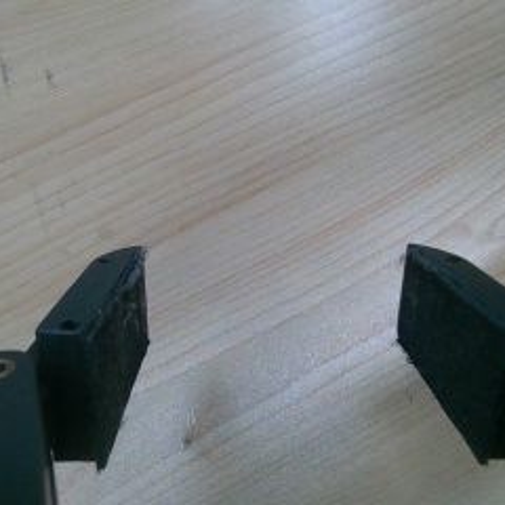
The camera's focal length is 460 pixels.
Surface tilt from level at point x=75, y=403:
44 degrees
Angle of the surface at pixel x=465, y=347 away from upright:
8 degrees
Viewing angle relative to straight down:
29 degrees
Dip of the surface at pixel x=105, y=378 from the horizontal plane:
86 degrees
